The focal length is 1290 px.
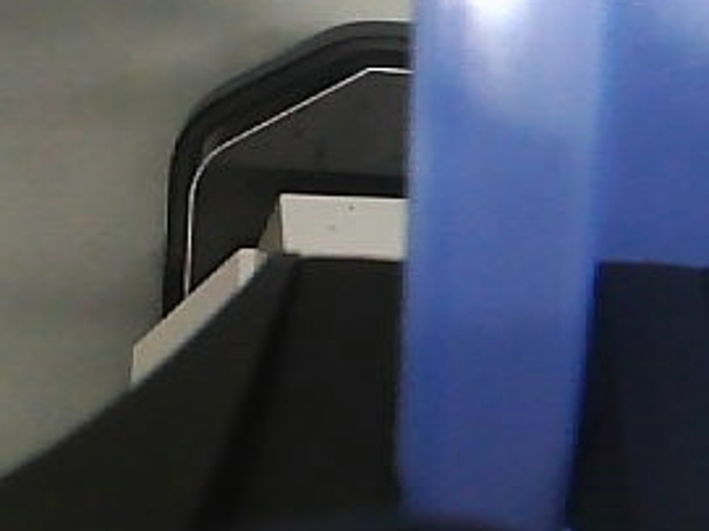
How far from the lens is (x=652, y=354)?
9.7 cm

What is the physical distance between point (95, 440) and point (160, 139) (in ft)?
2.980

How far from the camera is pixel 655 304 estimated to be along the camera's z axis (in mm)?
104

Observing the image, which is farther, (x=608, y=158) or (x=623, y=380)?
(x=608, y=158)

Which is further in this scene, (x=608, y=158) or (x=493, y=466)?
(x=608, y=158)

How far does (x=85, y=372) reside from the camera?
3.344 feet

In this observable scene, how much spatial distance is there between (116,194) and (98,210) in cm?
1.7

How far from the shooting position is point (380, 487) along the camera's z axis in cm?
9.0

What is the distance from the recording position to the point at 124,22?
0.936 m

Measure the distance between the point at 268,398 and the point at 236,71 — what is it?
35.48 inches

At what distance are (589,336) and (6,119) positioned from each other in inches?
34.81

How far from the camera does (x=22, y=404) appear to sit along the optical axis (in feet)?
3.415

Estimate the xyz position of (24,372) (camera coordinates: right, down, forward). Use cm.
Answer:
(-24.9, 7.8, 103.5)

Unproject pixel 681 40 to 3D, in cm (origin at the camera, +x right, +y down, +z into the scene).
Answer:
(3.3, -2.2, 12.5)

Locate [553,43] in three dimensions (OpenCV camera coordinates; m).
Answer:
(0.014, -0.016, 0.092)

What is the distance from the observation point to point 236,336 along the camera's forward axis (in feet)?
0.330

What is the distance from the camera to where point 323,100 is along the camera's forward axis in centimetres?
94.2

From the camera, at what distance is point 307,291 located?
10.7cm
